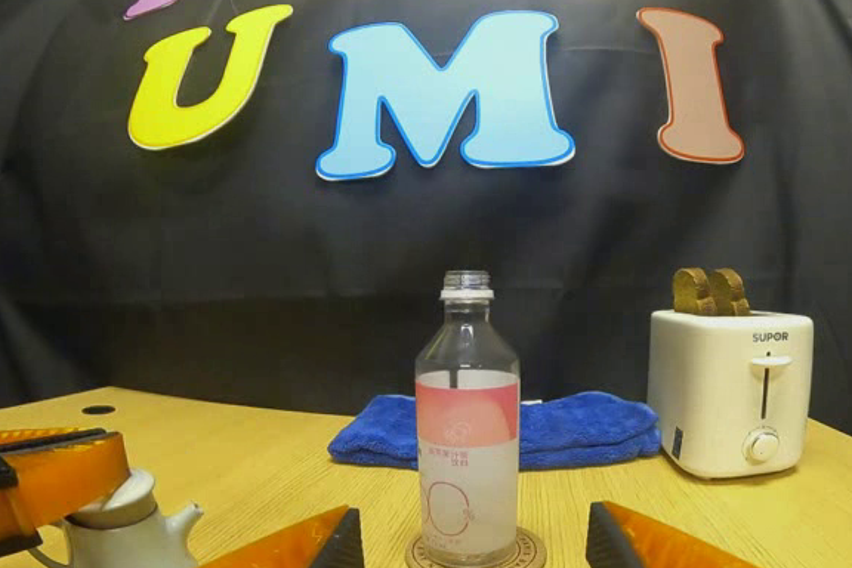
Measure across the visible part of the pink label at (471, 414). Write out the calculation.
Actual size ~ 4.6 cm
Edges: (418, 416), (518, 414)
Apparent size = sqrt((518 - 418)**2 + (416 - 414)**2) = 100 px
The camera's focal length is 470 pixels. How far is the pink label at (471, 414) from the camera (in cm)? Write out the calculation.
Depth = focal length * actual size / apparent size = 470 * 4.6 / 100 = 21.6 cm
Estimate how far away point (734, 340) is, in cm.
29.8
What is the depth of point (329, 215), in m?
0.556
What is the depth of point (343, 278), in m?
0.561
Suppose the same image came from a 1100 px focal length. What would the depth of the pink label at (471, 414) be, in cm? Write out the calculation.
Depth = focal length * actual size / apparent size = 1100 * 4.6 / 100 = 50.6 cm
